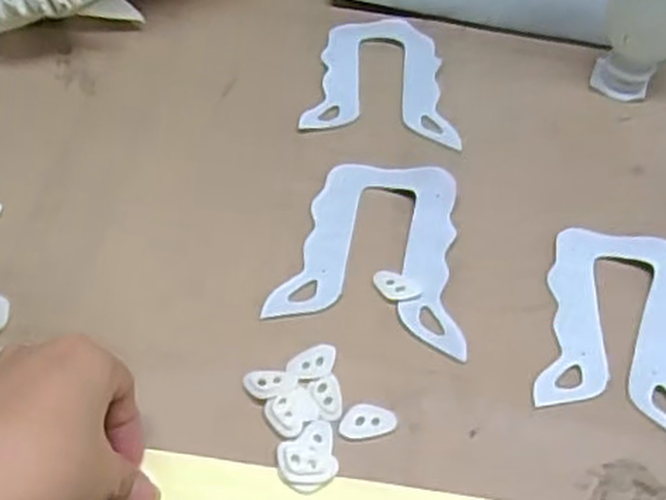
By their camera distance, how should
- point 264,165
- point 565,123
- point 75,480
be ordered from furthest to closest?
1. point 565,123
2. point 264,165
3. point 75,480

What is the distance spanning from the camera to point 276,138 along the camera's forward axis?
0.51 m

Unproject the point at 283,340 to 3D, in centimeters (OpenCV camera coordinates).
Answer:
(-2.4, 4.5, 41.2)

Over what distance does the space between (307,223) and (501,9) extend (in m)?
0.28

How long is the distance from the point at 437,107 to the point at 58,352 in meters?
0.32

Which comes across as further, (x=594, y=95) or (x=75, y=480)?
(x=594, y=95)

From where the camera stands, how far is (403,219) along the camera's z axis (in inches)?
18.42

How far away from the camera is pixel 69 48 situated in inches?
21.72

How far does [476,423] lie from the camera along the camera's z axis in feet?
1.28

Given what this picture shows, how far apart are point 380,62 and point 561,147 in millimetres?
133

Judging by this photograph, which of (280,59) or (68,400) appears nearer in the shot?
(68,400)

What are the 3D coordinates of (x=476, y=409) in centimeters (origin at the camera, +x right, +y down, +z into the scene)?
(6.7, 7.4, 39.3)

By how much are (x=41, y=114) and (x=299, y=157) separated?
160 millimetres

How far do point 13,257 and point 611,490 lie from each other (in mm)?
314

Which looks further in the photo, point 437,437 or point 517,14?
point 517,14

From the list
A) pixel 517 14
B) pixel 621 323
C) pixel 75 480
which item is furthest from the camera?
pixel 517 14

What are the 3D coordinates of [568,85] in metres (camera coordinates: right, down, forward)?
(0.161, -0.113, 0.579)

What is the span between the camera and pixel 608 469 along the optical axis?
38.4cm

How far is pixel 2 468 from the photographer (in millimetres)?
252

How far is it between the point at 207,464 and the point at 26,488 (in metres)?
0.13

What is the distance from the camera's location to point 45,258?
43.1cm

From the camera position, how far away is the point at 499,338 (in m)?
0.42

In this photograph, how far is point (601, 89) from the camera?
582 mm
